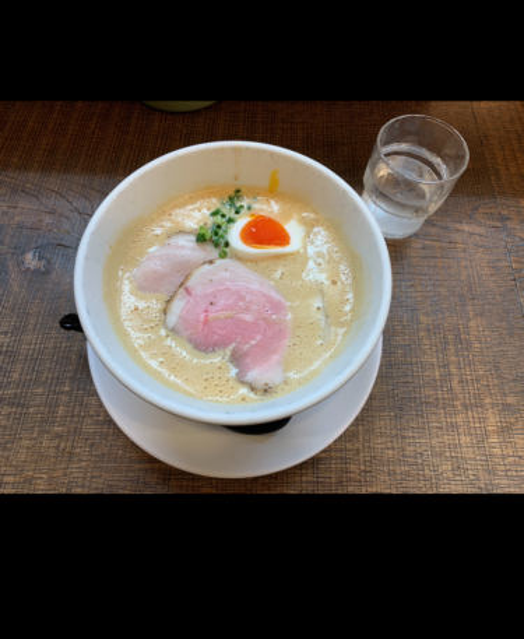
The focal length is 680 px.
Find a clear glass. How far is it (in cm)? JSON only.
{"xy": [412, 172], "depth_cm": 54.3}
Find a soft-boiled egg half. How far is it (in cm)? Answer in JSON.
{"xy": [264, 237], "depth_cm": 47.3}
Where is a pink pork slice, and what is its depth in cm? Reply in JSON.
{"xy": [234, 319], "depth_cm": 45.0}
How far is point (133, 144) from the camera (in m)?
0.56
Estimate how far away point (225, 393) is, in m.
0.43
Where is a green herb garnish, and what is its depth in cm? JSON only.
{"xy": [222, 223], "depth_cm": 48.6}
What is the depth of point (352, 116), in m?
0.58
